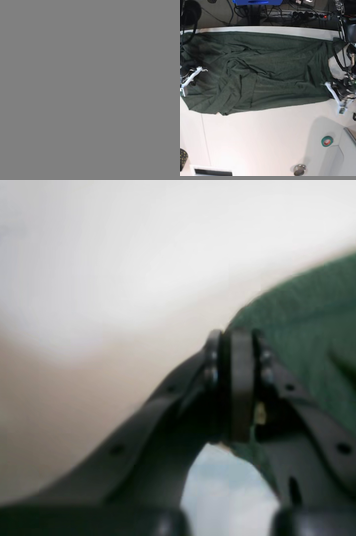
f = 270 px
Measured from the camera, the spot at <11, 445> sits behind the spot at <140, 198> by 0.055 m.
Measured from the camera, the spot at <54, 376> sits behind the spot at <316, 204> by 0.068 m.
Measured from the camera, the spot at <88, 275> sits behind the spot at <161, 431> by 0.125 m.
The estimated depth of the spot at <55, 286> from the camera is 0.206 m.
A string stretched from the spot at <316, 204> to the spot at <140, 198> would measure 0.109 m.
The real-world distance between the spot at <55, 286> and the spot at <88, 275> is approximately 0.026 m.
